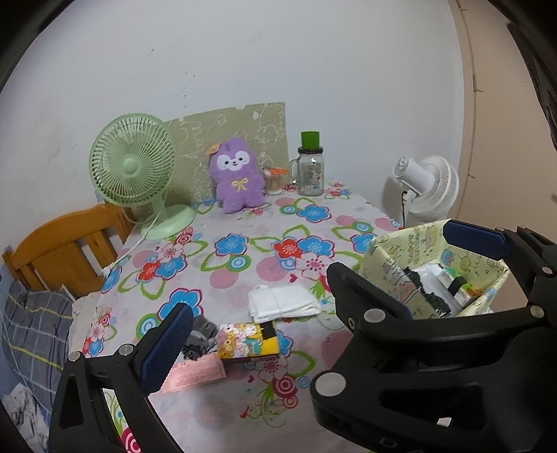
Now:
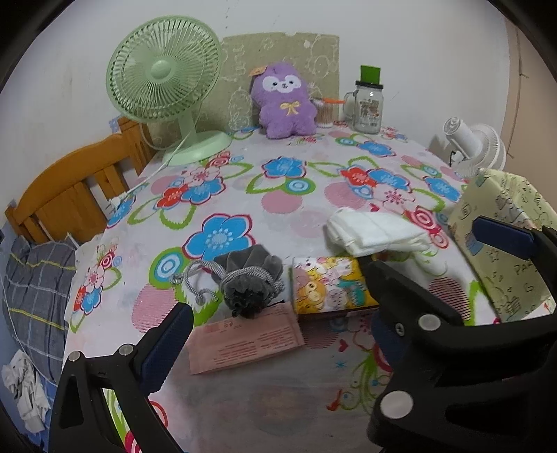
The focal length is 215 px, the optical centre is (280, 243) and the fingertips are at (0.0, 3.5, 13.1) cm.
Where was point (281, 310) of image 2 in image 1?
[212, 356]
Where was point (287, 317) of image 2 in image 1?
[216, 360]
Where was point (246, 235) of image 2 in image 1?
[197, 306]
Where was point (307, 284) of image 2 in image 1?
[225, 341]
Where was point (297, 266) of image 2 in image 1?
[221, 329]
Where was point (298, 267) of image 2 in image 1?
[221, 330]
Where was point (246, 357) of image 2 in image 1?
[193, 383]
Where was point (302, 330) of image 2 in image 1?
[225, 368]
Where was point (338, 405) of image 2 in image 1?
[246, 415]
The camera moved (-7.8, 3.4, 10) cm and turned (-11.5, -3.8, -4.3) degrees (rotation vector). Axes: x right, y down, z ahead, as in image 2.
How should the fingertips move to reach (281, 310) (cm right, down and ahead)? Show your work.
Same point in image 1: (212, 356)
Lens distortion: too large to triangulate
Depth: about 16.3 cm
Right of the camera = (x - centre x) * depth / focal length = (281 - 280) * 16.3 / 215 = 0.1 cm
Down from the camera = (y - centre y) * depth / focal length = (310 - 243) * 16.3 / 215 = 5.1 cm
Offset = (right, down, depth) - fingertips = (0.1, 5.1, 16.3) - (0.0, 3.5, 13.1) = (0.1, 1.6, 3.2) cm
Between the fingers? no
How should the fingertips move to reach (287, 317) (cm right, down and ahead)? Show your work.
Same point in image 1: (216, 360)
Lens distortion: too large to triangulate
Depth: about 15.9 cm
Right of the camera: about 0.5 cm
Down from the camera: about 5.7 cm
Offset = (right, down, depth) - fingertips = (0.5, 5.7, 15.9) - (0.0, 3.5, 13.1) = (0.5, 2.2, 2.8) cm
Between the fingers? no
